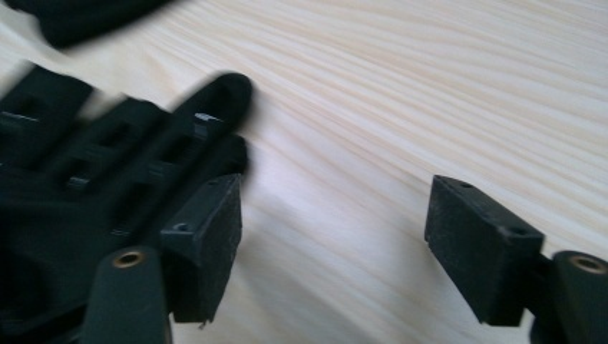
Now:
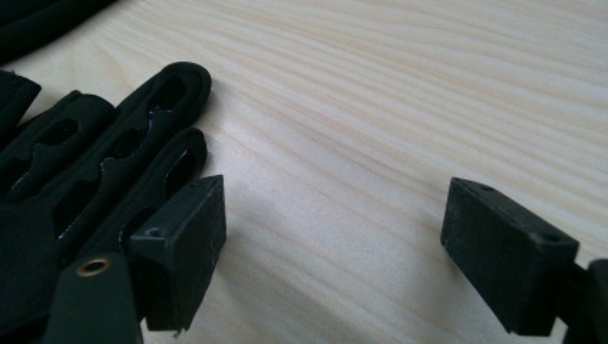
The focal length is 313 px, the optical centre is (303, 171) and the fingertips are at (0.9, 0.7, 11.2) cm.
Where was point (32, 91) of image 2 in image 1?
[84, 92]
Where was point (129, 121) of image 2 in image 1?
[179, 126]
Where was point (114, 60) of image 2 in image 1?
[160, 67]
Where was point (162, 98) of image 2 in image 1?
[209, 105]
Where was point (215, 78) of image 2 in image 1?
[257, 87]
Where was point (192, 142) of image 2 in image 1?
[235, 149]
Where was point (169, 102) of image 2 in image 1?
[216, 110]
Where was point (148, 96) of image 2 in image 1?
[196, 104]
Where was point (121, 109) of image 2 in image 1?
[171, 115]
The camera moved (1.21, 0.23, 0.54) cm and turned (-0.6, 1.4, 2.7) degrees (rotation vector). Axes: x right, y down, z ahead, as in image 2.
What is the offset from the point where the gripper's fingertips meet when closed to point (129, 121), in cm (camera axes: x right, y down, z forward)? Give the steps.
Same point in image 1: (179, 126)
Lens distortion: small
Corrected for the turn = (179, 126) rotated by (0.6, -1.4, -2.7) degrees = (168, 128)
Disparity in x = 168 - 129 = 39 px
Pixels from centre = 168 - 303 = -135 px
Depth = (focal length * move right - pixels from centre * move ahead) / disparity = (313 * 1.21 - (-135) * 0.54) / 39 = (378.73 - (-72.9)) / 39 = 451.63 / 39 = 11.6 cm
Right of the camera = (x - centre x) * depth / focal length = (129 - 303) * 11.6 / 313 = -6.4 cm
Down from the camera = (y - centre y) * depth / focal length = (121 - 171) * 11.6 / 313 = -1.9 cm
From the fingertips = (right, down, depth) - fingertips = (-6.4, -1.9, 11.6) - (0.9, 0.7, 11.2) = (-7.3, -2.6, 0.4) cm
Would the fingertips close on that exact spot? no
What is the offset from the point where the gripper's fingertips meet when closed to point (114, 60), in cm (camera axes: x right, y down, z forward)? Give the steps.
Same point in image 1: (160, 67)
Lens distortion: small
Corrected for the turn = (160, 67) rotated by (0.6, -1.4, -2.7) degrees = (145, 69)
Disparity in x = 145 - 114 = 31 px
Pixels from centre = 145 - 303 = -158 px
Depth = (focal length * move right - pixels from centre * move ahead) / disparity = (313 * 1.21 - (-158) * 0.54) / 31 = (378.73 - (-85.32)) / 31 = 464.05 / 31 = 15.0 cm
Right of the camera: about -9.2 cm
Down from the camera: about -5.4 cm
From the fingertips = (right, down, depth) - fingertips = (-9.2, -5.4, 15.0) - (0.9, 0.7, 11.2) = (-10.1, -6.1, 3.8) cm
Would the fingertips close on that exact spot? no
